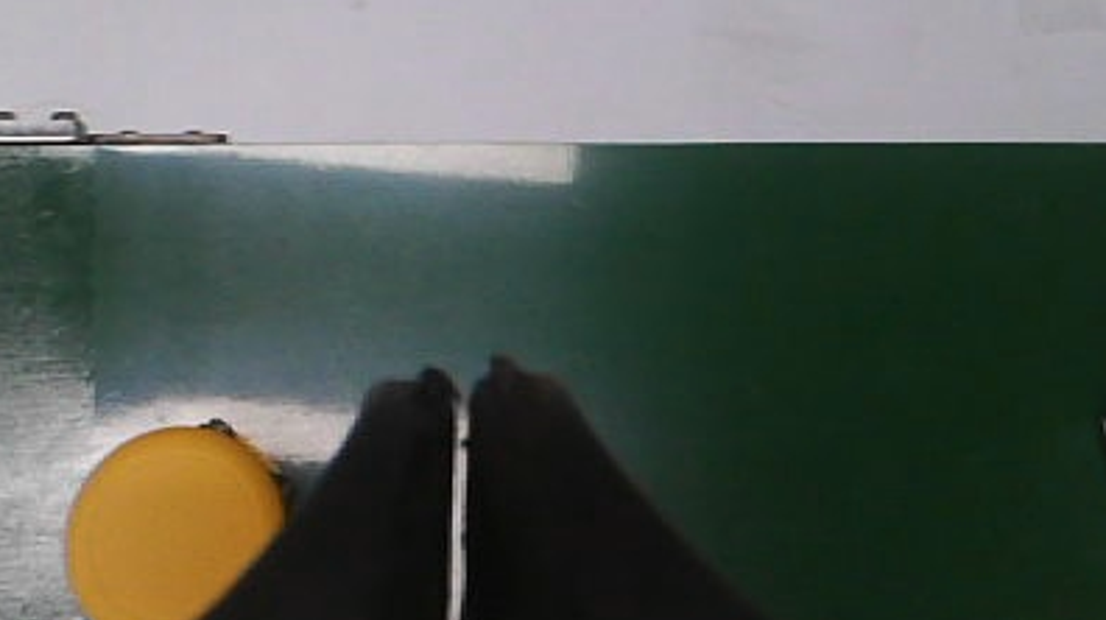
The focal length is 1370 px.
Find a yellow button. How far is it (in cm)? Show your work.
Location: (185, 506)
Edge pixels: (85, 605), (245, 445)
Size in pixels = sqrt((245 - 85)^2 + (605 - 445)^2) = 226 px
True size ≈ 4.0 cm
Depth = focal length * true size / size in pixels = 1370 * 4.0 / 226 = 24.2 cm
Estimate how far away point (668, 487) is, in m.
0.32
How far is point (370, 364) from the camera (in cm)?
32.2
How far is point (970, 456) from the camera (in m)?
0.33
